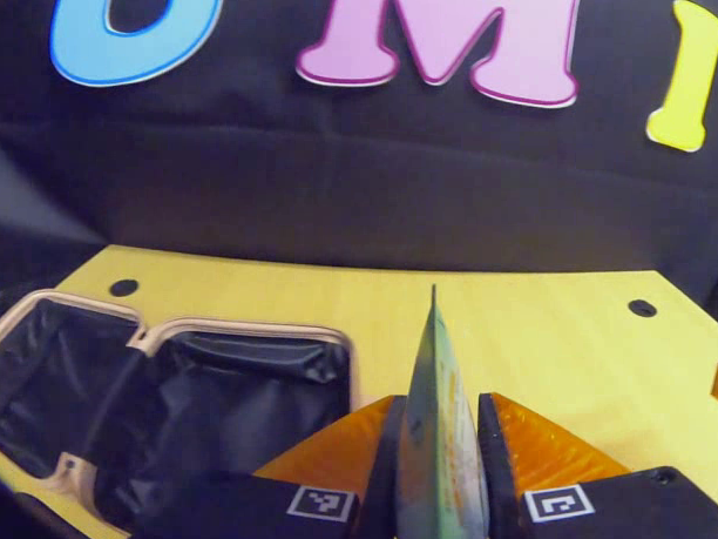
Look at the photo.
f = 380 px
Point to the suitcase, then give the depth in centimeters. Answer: 163,392, 34.7 cm
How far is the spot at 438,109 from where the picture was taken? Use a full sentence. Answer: Relative to the camera, the spot at 438,109 sits at a depth of 41.8 cm.
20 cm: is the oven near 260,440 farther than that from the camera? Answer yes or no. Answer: I can't see the oven here.
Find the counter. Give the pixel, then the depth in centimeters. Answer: 584,347, 43.4 cm
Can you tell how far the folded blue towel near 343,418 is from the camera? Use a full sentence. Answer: I don't see any folded blue towel in this image.
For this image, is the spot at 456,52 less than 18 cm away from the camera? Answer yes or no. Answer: No.
